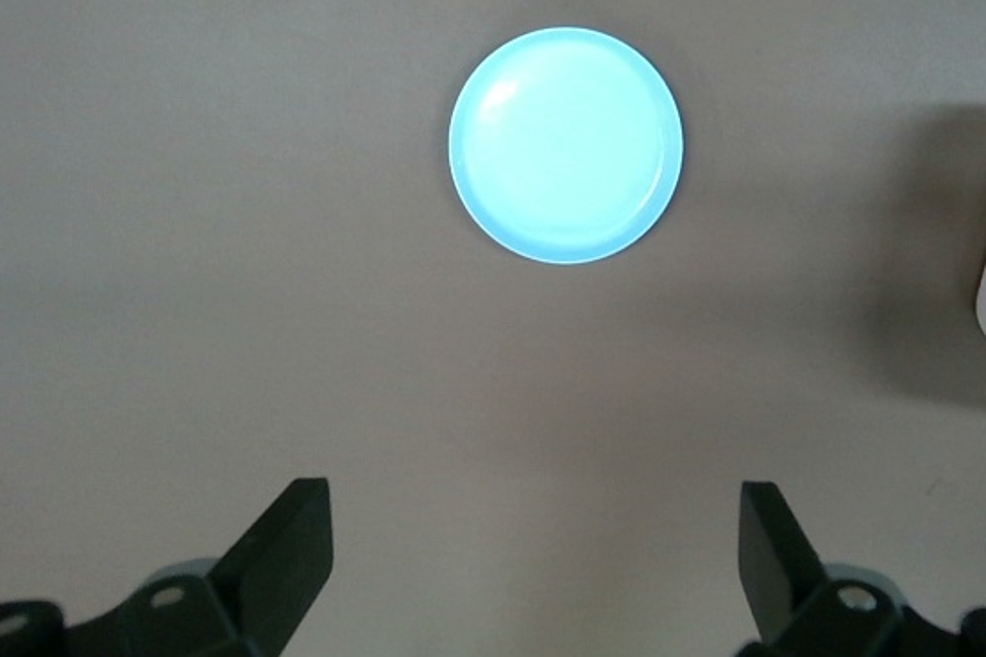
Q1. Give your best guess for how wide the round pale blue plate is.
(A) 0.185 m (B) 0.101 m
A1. A

